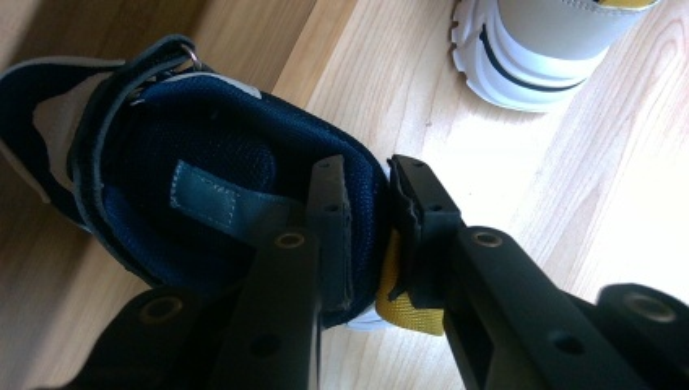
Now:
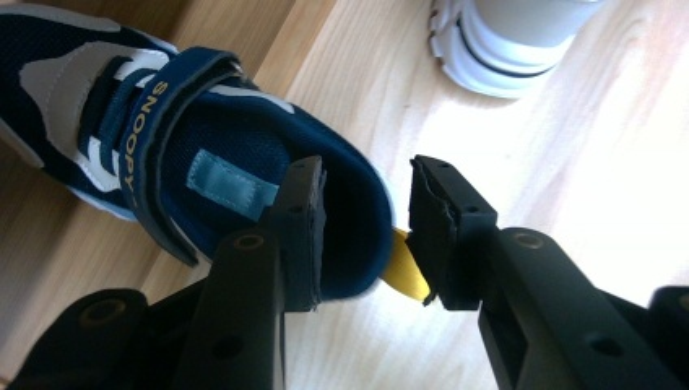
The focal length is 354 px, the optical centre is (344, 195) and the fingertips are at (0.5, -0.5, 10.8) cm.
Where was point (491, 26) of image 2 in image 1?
[518, 39]
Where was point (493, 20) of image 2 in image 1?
[520, 32]
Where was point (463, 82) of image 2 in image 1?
[488, 96]
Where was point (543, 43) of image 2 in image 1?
[576, 55]
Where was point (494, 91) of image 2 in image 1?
[521, 106]
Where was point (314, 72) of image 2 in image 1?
[329, 92]
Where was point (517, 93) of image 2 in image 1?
[546, 107]
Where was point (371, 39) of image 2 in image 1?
[388, 55]
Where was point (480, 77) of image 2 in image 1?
[506, 91]
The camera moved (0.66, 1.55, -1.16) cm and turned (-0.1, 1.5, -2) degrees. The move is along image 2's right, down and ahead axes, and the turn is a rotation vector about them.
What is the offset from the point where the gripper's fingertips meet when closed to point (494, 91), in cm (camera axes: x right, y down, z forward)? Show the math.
Match in image 1: (521, 106)
Lens distortion: small
Without the rotation = (521, 106) rotated by (0.1, -1.5, 2) degrees = (513, 112)
Shift in y = 112 - 91 = 21 px
Pixels from centre = 112 - 195 = -83 px
Depth = (focal length · move down - pixels from centre · move ahead) / shift = (354 · 1.55 - (-83) · (-1.16)) / 21 = (548.7 - 96.28) / 21 = 452.42 / 21 = 21.5 cm
Right of the camera = (x - centre x) · depth / focal length = (494 - 344) · 21.5 / 354 = 9.1 cm
Down from the camera = (y - centre y) · depth / focal length = (91 - 195) · 21.5 / 354 = -6.3 cm
From the fingertips = (right, down, depth) - fingertips = (9.1, -6.3, 21.5) - (0.5, -0.5, 10.8) = (8.6, -5.8, 10.7) cm
Would the fingertips close on that exact spot? no
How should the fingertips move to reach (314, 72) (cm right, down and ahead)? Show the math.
Match in image 1: (329, 92)
Lens distortion: small
Without the rotation = (329, 92) rotated by (0.1, -1.5, 2) degrees = (323, 91)
Shift in y = 91 - 72 = 19 px
Pixels from centre = 91 - 195 = -104 px
Depth = (focal length · move down - pixels from centre · move ahead) / shift = (354 · 1.55 - (-104) · (-1.16)) / 19 = (548.7 - 120.64) / 19 = 428.06 / 19 = 22.5 cm
Right of the camera = (x - centre x) · depth / focal length = (314 - 344) · 22.5 / 354 = -1.9 cm
Down from the camera = (y - centre y) · depth / focal length = (72 - 195) · 22.5 / 354 = -7.8 cm
From the fingertips = (right, down, depth) - fingertips = (-1.9, -7.8, 22.5) - (0.5, -0.5, 10.8) = (-2.4, -7.3, 11.7) cm
Would the fingertips close on that exact spot? no
